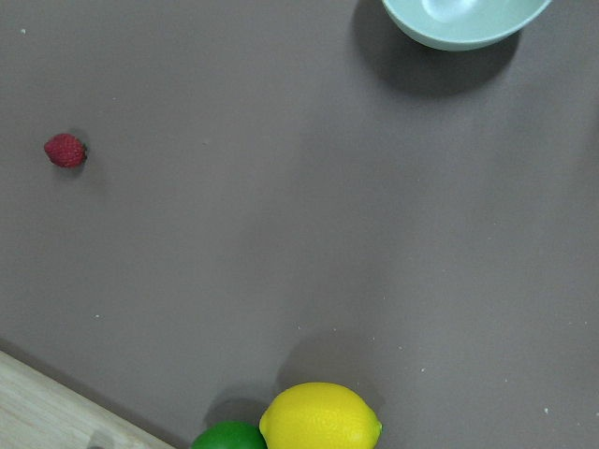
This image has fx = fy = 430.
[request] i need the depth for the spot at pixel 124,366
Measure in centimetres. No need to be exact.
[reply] 40 centimetres.
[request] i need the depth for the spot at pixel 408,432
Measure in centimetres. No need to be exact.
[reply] 36 centimetres.
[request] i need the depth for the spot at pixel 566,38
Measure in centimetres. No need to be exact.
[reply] 34 centimetres.
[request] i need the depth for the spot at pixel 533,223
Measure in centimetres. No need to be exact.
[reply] 34 centimetres.
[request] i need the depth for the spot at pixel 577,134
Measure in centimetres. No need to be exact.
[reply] 34 centimetres.
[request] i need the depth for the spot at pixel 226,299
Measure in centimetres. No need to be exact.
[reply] 38 centimetres.
